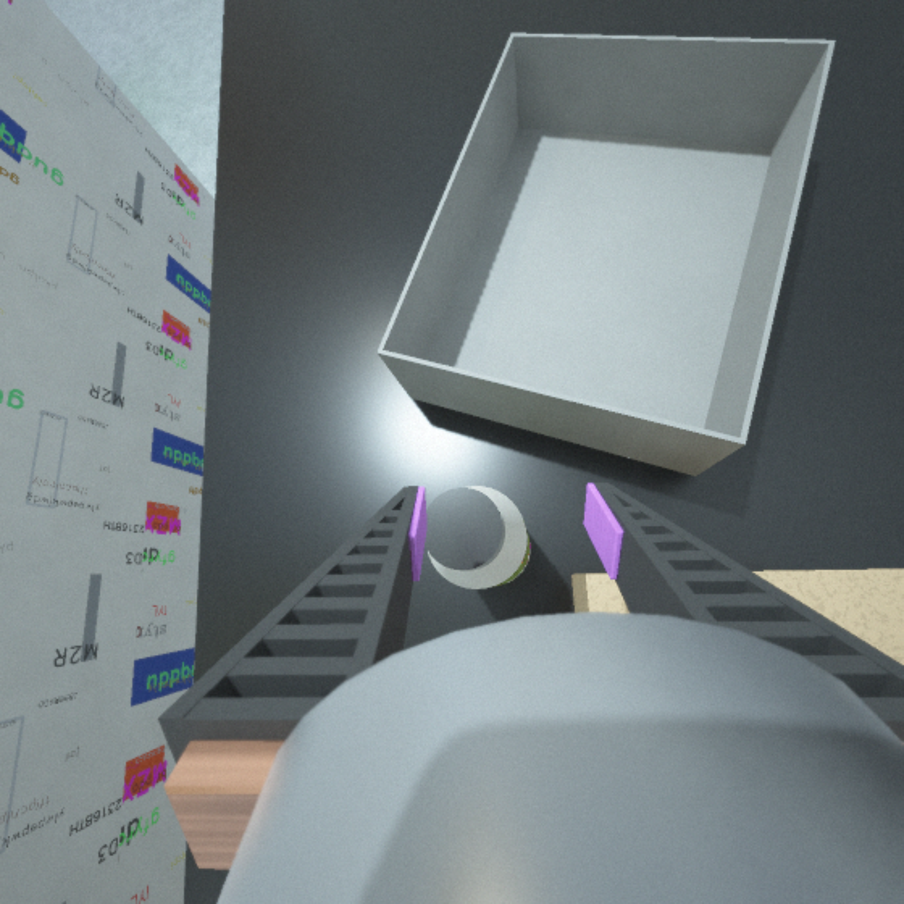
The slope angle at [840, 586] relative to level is 0°.
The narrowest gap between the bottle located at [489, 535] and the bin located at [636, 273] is 55 mm.
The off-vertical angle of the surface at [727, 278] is 90°.
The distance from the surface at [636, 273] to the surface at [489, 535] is 229 mm.
